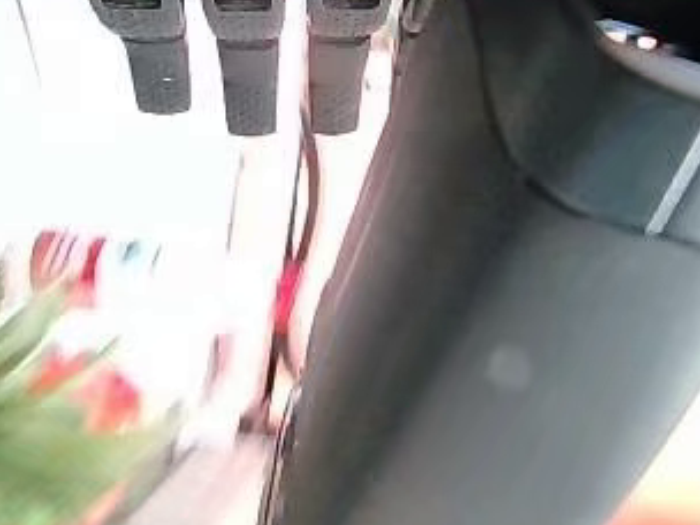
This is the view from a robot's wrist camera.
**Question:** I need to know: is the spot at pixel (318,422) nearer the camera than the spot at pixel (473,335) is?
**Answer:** Nope.

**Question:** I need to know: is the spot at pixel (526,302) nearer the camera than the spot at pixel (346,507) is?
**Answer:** Yep.

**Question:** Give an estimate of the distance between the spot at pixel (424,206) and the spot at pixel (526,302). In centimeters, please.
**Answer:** 1.2

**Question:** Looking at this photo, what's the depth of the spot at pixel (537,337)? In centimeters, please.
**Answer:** 6.5

